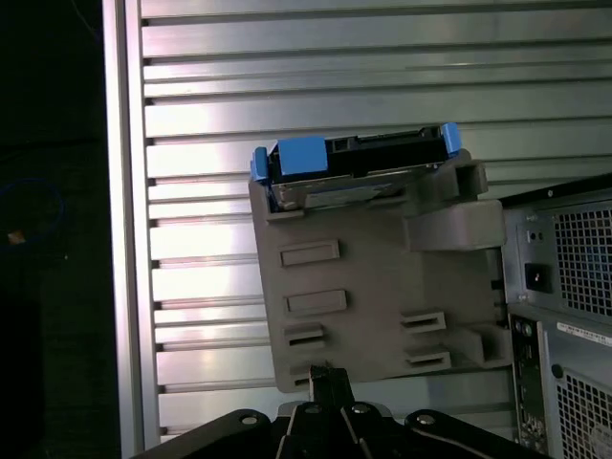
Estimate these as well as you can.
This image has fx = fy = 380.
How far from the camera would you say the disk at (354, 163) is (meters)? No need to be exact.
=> 0.21
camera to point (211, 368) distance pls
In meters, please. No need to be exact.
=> 0.36
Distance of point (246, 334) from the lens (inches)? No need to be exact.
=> 14
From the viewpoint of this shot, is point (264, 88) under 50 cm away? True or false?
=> True.
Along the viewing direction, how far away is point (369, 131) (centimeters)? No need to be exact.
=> 37
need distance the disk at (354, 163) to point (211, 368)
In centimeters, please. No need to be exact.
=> 25
